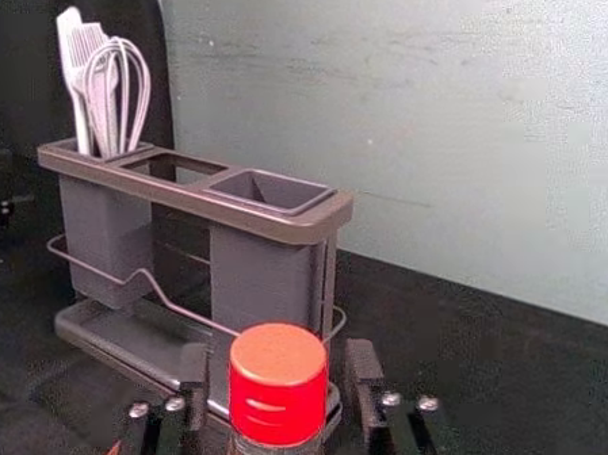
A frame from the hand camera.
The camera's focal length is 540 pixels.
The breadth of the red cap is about 28mm.
